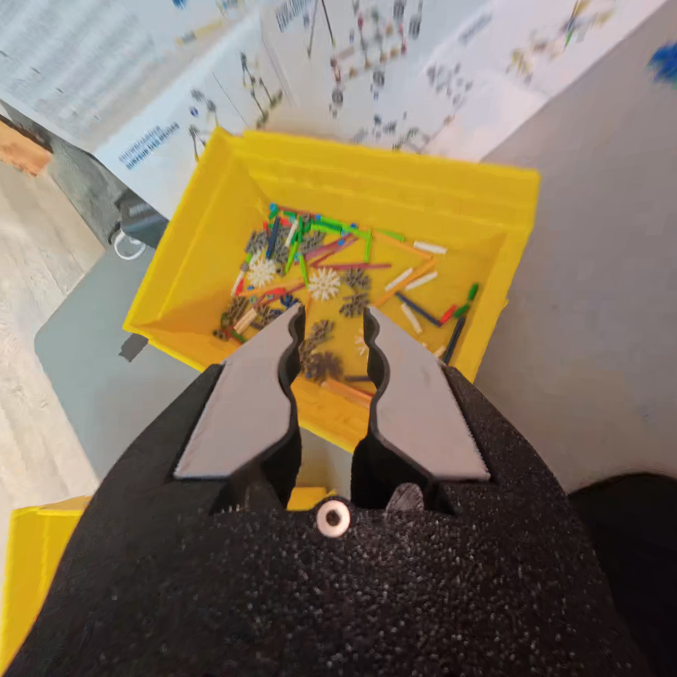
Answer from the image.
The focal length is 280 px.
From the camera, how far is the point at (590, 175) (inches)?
about 10.4 inches
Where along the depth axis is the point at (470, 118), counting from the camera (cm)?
about 30.7 centimeters
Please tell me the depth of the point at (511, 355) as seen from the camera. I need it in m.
about 0.257 meters
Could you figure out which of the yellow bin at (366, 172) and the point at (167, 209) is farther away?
the point at (167, 209)
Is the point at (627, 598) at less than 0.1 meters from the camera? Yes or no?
no
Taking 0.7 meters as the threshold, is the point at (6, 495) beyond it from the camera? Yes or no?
yes
